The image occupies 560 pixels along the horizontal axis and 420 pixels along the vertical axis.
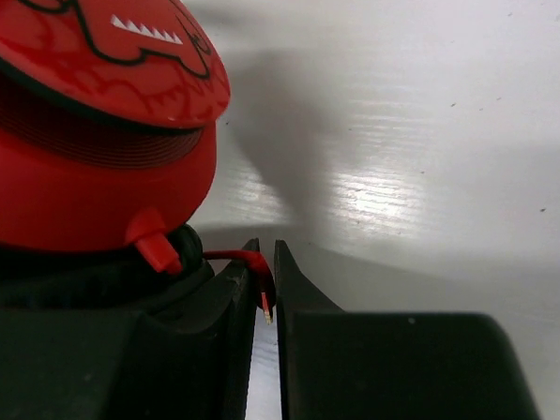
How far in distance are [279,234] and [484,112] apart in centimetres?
8.8

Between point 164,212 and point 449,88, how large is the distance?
4.20 inches

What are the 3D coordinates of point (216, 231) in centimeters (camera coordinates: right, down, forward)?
(-2.9, 0.9, 16.6)

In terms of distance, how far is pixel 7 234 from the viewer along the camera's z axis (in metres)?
0.061

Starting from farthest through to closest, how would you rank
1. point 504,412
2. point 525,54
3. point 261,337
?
point 261,337 > point 525,54 > point 504,412

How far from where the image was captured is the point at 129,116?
0.062 metres

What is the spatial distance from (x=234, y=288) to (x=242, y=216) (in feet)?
0.217

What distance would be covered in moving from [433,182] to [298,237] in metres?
0.056

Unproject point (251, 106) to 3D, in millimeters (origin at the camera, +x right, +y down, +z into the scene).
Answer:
(-12, -45, 159)

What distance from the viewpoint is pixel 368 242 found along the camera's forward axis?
0.140 meters

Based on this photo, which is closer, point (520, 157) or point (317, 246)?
point (520, 157)

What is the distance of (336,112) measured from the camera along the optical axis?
144 millimetres

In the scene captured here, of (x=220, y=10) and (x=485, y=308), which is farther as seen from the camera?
(x=220, y=10)

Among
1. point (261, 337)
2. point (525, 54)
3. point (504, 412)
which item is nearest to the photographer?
point (504, 412)

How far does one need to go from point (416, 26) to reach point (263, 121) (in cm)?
6.9

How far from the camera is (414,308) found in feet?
0.438

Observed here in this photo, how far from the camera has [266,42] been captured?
15.6 centimetres

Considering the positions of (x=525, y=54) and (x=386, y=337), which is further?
(x=525, y=54)

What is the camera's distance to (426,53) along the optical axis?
0.131m

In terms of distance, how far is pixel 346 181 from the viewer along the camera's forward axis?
0.143 metres

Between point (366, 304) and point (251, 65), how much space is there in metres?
0.110

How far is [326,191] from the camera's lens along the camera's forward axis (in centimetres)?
14.6

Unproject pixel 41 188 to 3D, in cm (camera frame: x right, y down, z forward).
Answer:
(-4.0, -0.4, 6.1)
